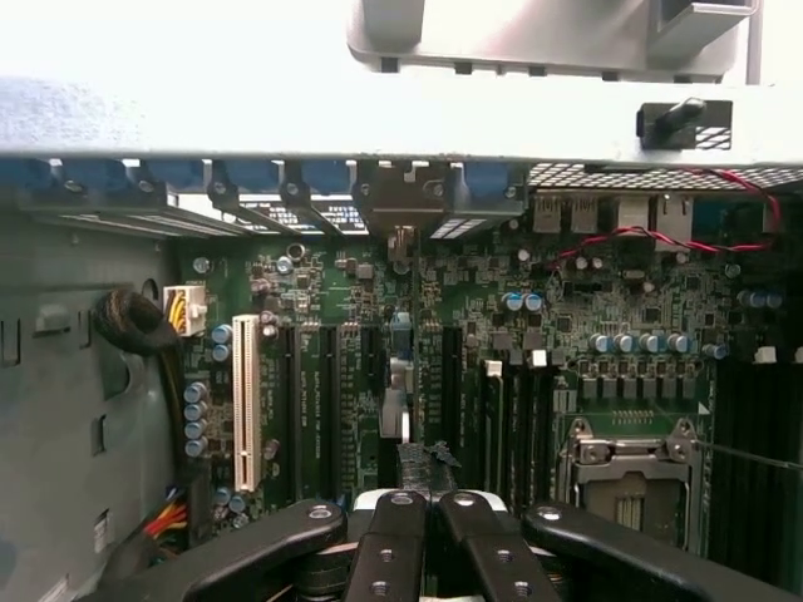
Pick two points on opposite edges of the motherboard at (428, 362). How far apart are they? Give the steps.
True size: about 27.4 cm
Edge pixels: (184, 351), (716, 375)
Apparent size = sqrt((716 - 184)^2 + (375 - 351)^2) = 533 px
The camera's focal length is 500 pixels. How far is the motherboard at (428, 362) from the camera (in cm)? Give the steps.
Distance from the camera = focal length * true size / apparent size = 500 * 27.4 / 533 = 25.7 cm
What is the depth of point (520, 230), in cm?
24.5
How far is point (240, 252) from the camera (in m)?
0.246
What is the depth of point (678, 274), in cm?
25.2
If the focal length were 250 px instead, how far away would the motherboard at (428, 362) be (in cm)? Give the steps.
Distance from the camera = focal length * true size / apparent size = 250 * 27.4 / 533 = 12.9 cm
